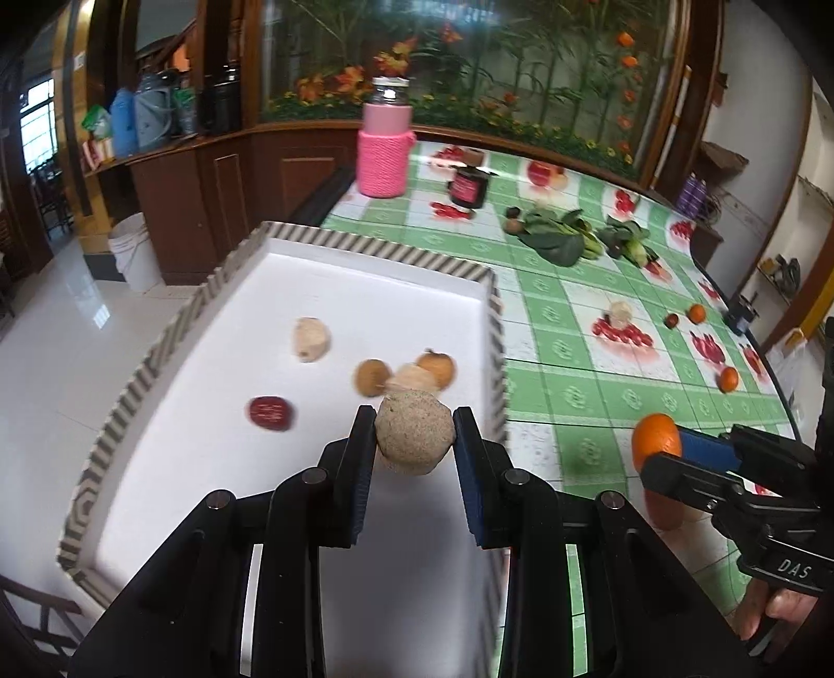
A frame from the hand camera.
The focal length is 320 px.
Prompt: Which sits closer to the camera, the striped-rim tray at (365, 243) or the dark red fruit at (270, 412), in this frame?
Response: The closer one is the dark red fruit.

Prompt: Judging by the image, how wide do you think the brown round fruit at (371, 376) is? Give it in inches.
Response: It measures about 0.9 inches.

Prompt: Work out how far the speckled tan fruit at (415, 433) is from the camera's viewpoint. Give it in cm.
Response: The depth is 10.7 centimeters.

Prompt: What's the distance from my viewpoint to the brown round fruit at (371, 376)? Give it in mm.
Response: 199 millimeters.

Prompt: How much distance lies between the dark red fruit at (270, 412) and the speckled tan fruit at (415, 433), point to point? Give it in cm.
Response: ~10.7 centimeters

